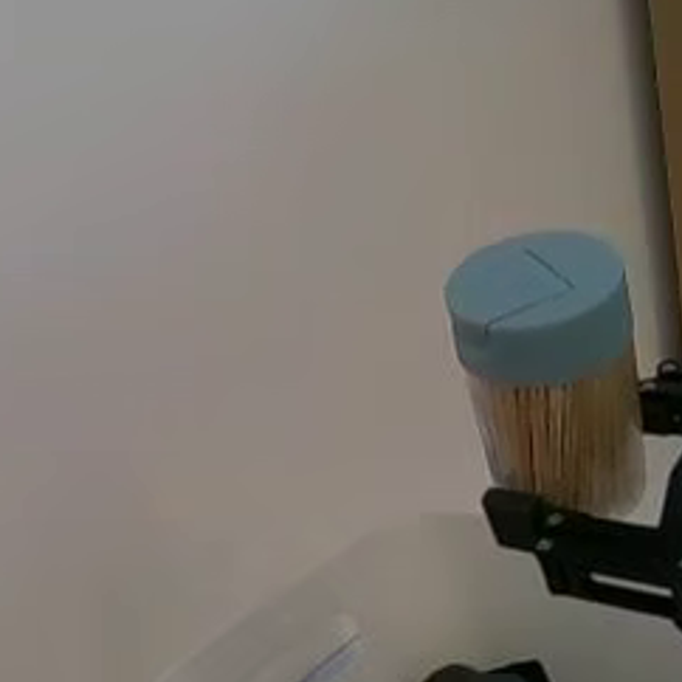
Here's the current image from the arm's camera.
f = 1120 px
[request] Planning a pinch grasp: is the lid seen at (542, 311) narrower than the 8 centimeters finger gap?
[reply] yes
